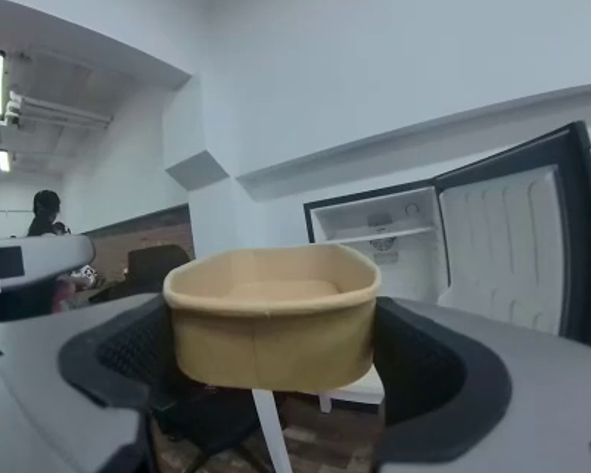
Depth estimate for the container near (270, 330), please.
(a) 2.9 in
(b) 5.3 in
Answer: (a)
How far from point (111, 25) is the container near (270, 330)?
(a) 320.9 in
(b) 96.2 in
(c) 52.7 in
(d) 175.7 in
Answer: (c)
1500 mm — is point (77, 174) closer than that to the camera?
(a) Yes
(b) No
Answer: (b)
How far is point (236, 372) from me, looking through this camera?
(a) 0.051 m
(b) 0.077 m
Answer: (b)
